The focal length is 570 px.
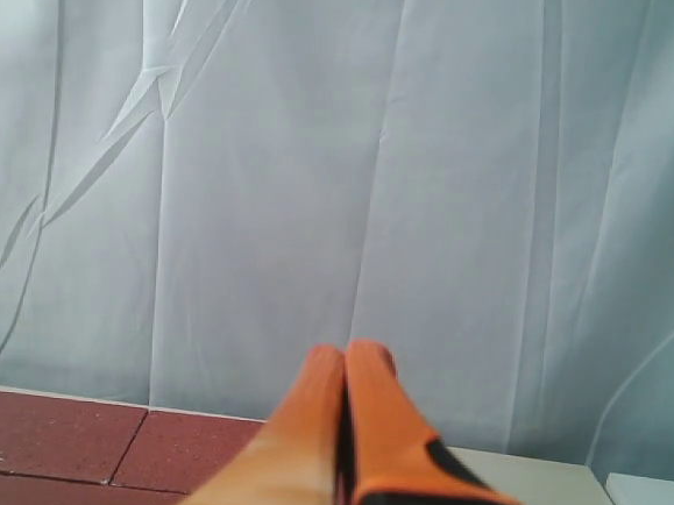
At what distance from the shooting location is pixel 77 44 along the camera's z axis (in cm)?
63.6

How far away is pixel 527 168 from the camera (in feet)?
2.131

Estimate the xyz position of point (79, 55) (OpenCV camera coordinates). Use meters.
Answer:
(-0.284, -0.218, 0.640)

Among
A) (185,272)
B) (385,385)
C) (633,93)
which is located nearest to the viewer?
(385,385)

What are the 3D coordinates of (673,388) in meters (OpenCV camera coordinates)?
(0.419, 0.169, 0.718)

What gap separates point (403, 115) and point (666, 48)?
288 millimetres

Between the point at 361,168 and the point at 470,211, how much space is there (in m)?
0.138

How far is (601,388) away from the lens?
724mm

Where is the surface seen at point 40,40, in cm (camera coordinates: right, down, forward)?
(-32.4, -23.2, 63.3)

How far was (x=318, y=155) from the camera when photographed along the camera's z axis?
2.155 ft

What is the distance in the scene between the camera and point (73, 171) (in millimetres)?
678

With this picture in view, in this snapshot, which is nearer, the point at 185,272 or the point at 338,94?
the point at 338,94

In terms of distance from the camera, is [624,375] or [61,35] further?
[624,375]

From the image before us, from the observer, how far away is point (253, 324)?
0.722 m

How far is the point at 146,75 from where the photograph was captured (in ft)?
2.107

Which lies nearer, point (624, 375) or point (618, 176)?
point (618, 176)

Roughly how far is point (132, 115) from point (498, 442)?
60.6 centimetres

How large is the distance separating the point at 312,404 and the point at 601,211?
652 mm

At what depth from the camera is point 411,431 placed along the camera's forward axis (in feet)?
0.273

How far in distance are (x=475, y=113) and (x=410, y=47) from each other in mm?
103

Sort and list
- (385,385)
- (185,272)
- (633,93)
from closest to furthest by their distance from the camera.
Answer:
1. (385,385)
2. (633,93)
3. (185,272)

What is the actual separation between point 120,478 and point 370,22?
1.672 ft

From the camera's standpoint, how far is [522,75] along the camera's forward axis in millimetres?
621
